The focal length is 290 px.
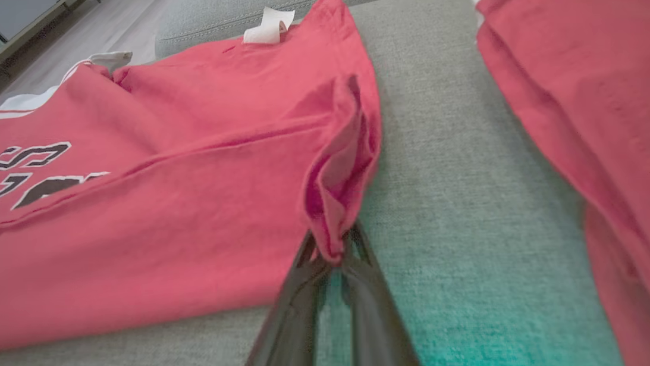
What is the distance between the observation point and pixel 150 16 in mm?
1705

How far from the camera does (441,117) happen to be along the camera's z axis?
0.130 meters

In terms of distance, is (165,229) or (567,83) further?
(165,229)

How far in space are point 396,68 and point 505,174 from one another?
0.085m

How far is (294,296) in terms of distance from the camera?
69mm

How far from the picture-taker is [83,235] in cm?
11.4

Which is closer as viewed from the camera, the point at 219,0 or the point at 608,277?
the point at 608,277

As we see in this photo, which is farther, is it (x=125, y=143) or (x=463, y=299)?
(x=125, y=143)

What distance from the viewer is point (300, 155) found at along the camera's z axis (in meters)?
0.109

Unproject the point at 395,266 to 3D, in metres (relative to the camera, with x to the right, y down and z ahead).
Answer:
(0.023, 0.028, 0.095)

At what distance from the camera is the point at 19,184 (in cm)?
16.8

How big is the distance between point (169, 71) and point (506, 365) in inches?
9.25

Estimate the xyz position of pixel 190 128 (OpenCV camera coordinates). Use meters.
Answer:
(-0.071, -0.029, 0.158)

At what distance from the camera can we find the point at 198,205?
11.0 cm

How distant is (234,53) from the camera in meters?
0.206

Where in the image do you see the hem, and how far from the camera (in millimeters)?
[334, 225], 86 millimeters

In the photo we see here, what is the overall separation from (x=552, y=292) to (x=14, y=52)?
9.578 ft

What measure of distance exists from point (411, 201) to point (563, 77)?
0.060 metres
